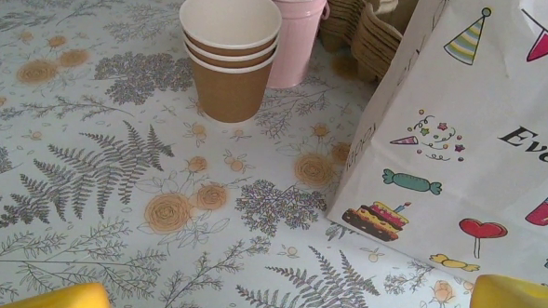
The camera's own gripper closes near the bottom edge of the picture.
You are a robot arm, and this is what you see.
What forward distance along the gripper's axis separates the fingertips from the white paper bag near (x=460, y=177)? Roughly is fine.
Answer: 13 cm
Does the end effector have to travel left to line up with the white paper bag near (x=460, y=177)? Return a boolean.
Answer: false
